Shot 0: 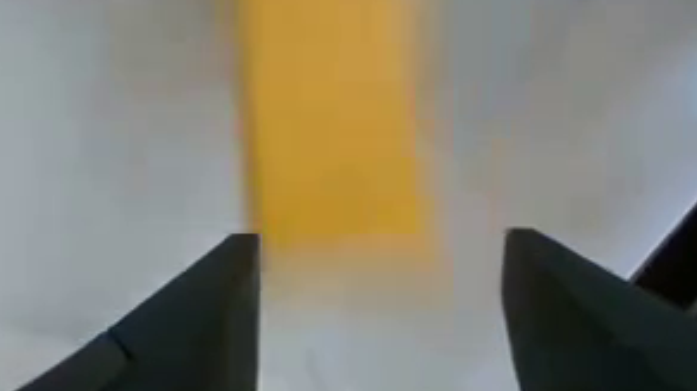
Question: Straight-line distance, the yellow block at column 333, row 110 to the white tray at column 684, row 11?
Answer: about 85 mm

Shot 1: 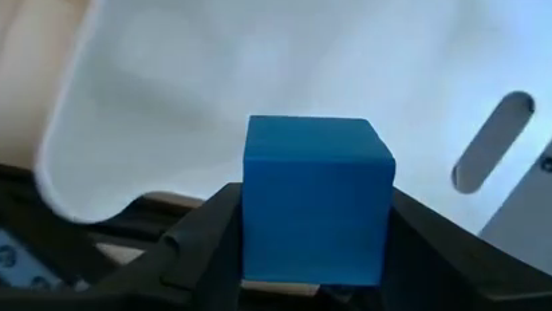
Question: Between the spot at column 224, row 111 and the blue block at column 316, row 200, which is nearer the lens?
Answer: the blue block at column 316, row 200

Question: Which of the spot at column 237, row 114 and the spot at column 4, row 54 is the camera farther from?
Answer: the spot at column 237, row 114

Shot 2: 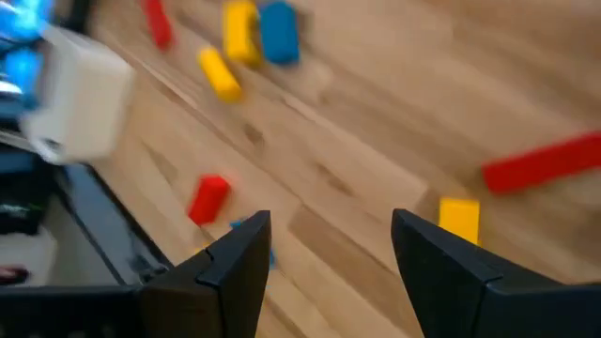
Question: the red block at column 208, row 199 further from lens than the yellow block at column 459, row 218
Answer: yes

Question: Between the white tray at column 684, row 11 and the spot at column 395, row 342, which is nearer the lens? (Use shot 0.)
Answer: the white tray at column 684, row 11

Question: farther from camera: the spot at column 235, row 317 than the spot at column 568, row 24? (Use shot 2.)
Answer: no

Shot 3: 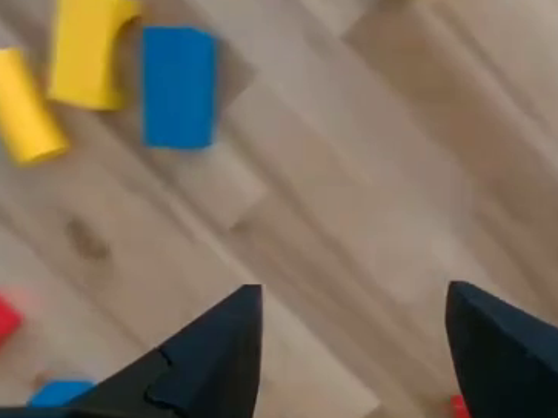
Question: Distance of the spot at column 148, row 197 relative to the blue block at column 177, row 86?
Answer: about 80 mm

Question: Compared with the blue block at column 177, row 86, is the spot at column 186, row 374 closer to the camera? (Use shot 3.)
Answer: yes

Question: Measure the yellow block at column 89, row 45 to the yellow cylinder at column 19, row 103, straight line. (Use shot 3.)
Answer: about 53 mm

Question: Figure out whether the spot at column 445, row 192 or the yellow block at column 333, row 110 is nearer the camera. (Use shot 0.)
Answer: the yellow block at column 333, row 110

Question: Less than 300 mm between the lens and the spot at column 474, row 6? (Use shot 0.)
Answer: yes

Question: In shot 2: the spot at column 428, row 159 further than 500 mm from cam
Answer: no

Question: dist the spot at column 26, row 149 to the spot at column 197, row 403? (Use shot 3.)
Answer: about 265 mm

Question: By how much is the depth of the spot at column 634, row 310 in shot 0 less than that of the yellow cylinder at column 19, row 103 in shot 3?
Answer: 201 mm

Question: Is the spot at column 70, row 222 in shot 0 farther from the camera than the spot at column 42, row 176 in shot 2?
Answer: no

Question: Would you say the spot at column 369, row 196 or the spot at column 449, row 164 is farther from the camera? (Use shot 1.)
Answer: the spot at column 449, row 164

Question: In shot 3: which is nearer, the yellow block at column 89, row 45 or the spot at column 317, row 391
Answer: the yellow block at column 89, row 45

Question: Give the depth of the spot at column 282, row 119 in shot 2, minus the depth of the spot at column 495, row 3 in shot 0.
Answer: 172 mm

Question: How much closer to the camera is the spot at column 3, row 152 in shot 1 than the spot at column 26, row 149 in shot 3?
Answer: 94 mm

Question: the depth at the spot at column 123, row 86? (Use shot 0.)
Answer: about 163 mm

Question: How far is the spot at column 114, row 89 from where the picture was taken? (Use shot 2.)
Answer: about 494 mm

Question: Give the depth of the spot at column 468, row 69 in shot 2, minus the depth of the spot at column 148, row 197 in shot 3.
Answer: -54 mm

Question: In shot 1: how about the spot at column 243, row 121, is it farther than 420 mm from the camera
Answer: no

